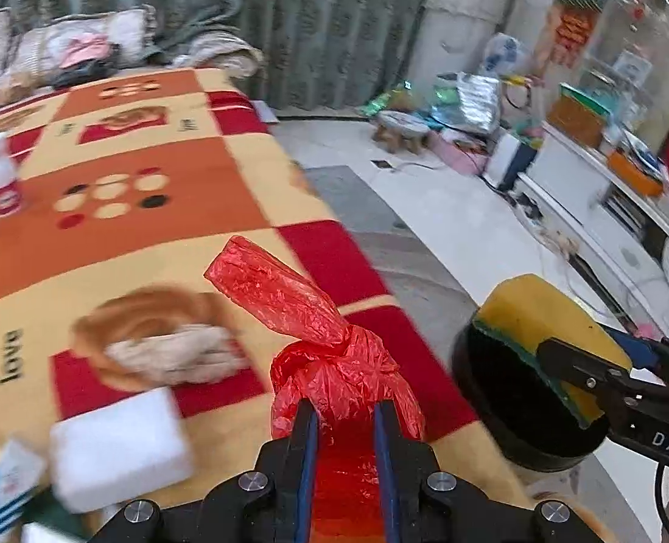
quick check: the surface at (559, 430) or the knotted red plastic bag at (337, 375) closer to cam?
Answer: The knotted red plastic bag at (337, 375)
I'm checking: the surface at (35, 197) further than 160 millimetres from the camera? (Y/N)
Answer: Y
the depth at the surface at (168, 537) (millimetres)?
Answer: Approximately 58 millimetres
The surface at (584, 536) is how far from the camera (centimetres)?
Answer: Approximately 4.8 centimetres
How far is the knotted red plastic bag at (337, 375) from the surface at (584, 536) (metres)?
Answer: Approximately 0.098 metres
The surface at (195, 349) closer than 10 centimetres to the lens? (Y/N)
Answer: N
